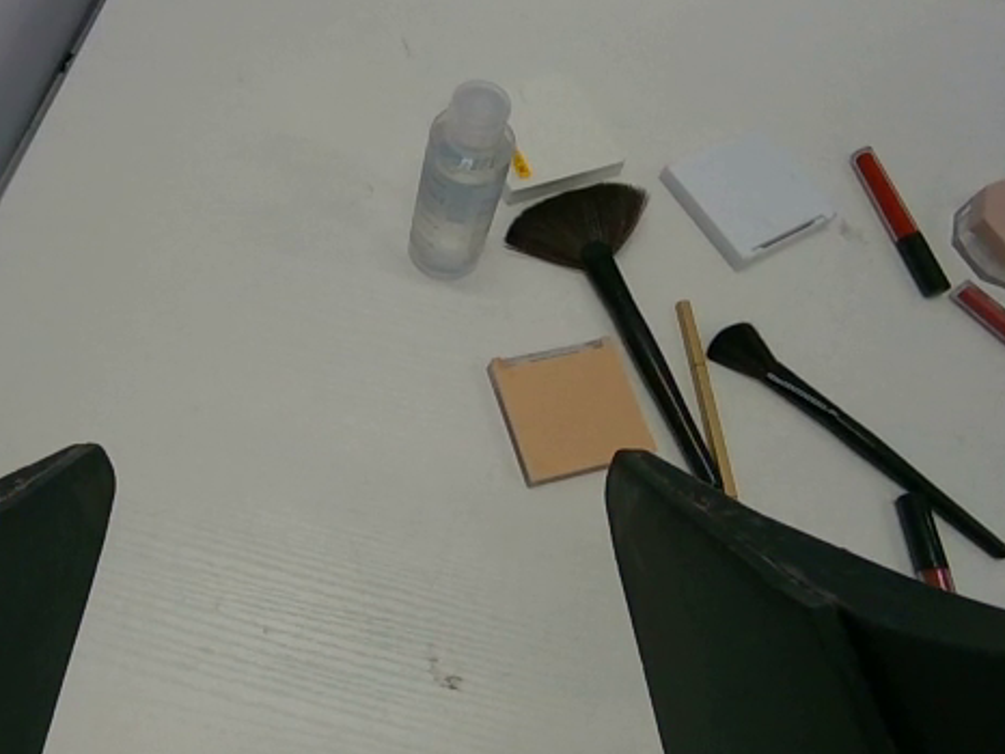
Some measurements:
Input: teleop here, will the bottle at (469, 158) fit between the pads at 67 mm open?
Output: Yes.
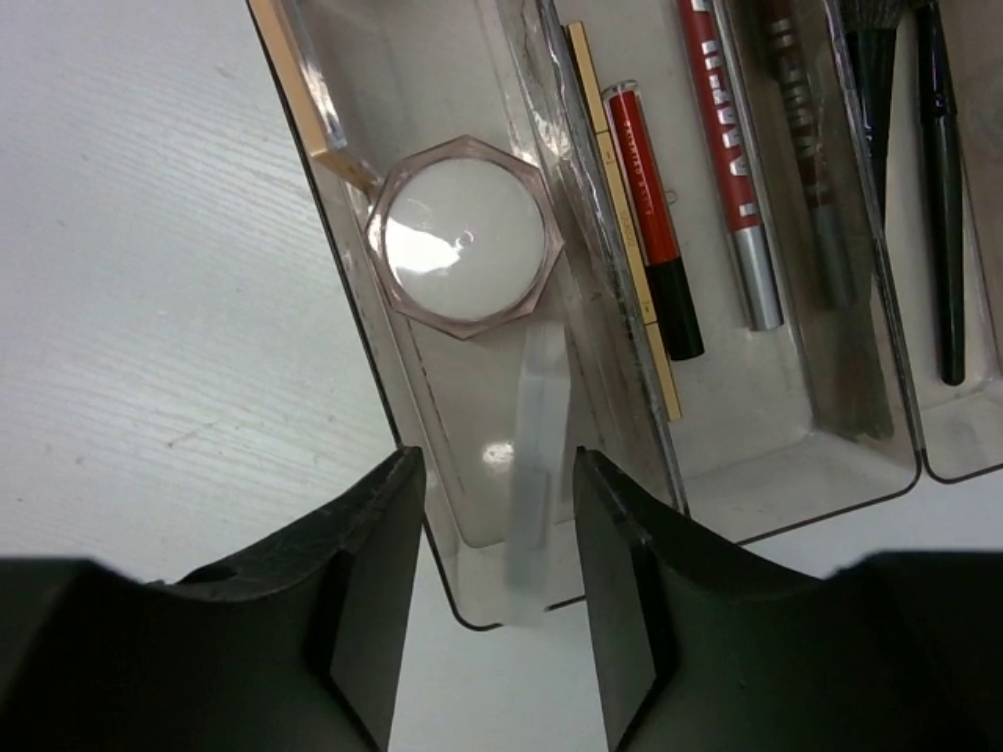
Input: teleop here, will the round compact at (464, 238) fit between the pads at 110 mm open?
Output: Yes.
